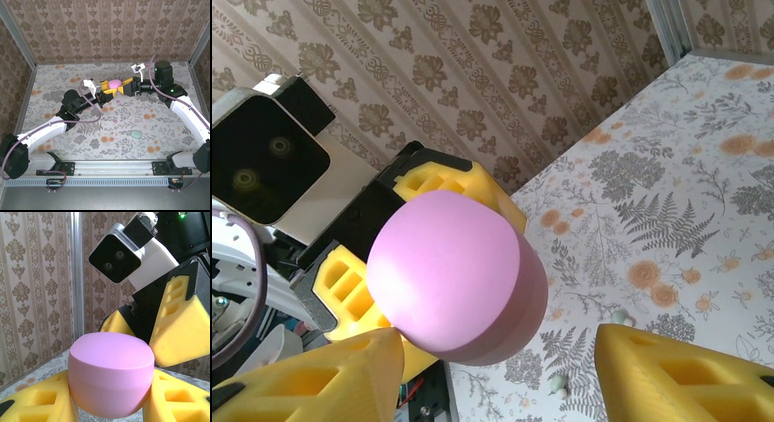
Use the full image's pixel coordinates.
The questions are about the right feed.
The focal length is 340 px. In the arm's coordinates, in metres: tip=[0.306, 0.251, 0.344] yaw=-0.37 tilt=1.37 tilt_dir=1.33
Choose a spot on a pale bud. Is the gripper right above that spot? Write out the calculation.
Pale bud: pixel (617, 315)
Spot straight below the gripper: (500, 341)
Error right in the image: about -0.028 m, ignoring height (the point only appears right of the landing spot because of the viewpoint)
Error up in the image: about 0.202 m
Image right, in the arm's axes = (cos(yaw), sin(yaw)) = (cos(-0.37), sin(-0.37)) = (0.932, -0.362)
Image up, in the arm's axes = (-sin(yaw), cos(yaw)) = (0.362, 0.932)
Move = error right * image right + error up * image up = -0.028 * (0.932, -0.362) + 0.202 * (0.362, 0.932) = (0.047, 0.198) m
Target = tip + move = (0.306, 0.251) + (0.047, 0.198) = (0.353, 0.449) m
Distance to move = sqrt(0.047^2 + 0.198^2) = 0.204 m
Lined up (within 0.02 m)? 0.204 >= 0.02, so no
